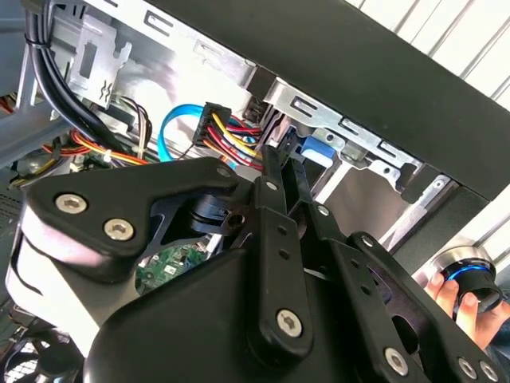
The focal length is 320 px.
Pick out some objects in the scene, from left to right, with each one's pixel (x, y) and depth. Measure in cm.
black cable bundle: [53, 87]; 18.3 cm
metal bracket: [96, 65]; 23.9 cm
green circuit board: [170, 263]; 39.1 cm
metal bracket: [291, 101]; 13.9 cm
blue plastic latch: [313, 149]; 15.7 cm
metal bracket: [417, 211]; 16.3 cm

